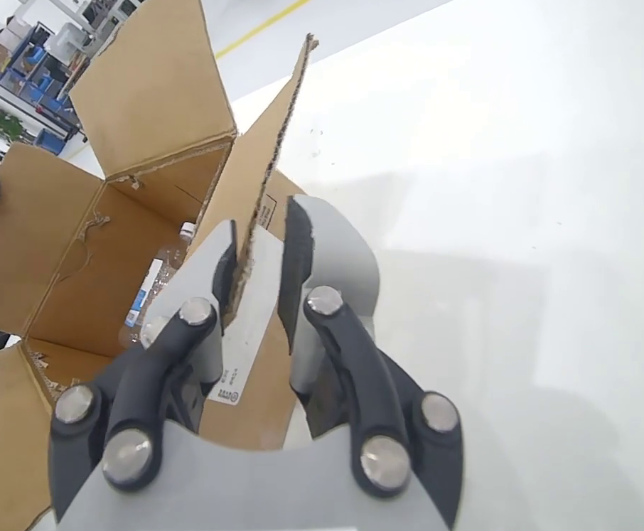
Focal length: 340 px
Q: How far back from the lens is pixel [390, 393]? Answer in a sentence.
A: The distance from the camera to pixel [390, 393] comes out to 71 millimetres.
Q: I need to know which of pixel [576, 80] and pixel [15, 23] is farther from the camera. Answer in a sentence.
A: Of the pair pixel [576, 80] and pixel [15, 23], the one farther out is pixel [15, 23].
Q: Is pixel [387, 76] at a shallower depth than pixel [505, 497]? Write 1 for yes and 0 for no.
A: 0
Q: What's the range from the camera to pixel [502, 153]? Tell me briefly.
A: By my estimate, pixel [502, 153] is 291 millimetres from the camera.
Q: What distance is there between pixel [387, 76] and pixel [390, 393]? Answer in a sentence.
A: Pixel [390, 393] lies at a distance from pixel [387, 76] of about 423 millimetres.
